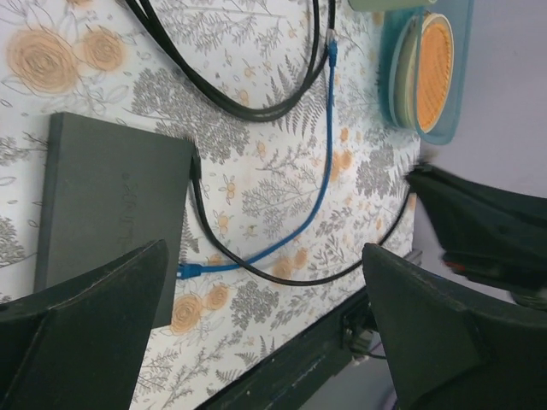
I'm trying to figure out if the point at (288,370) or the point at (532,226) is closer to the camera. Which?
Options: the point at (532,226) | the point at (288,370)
the point at (532,226)

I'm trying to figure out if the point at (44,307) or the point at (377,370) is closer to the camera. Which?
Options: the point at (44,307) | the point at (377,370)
the point at (44,307)

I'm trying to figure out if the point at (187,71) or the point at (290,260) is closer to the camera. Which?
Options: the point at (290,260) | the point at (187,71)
the point at (187,71)

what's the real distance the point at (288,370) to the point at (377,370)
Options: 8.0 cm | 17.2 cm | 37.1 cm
37.1 cm

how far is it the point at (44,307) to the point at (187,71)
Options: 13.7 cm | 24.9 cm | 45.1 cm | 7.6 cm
24.9 cm

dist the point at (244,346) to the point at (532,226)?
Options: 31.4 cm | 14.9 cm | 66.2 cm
31.4 cm

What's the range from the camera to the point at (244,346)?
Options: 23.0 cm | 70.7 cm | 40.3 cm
40.3 cm

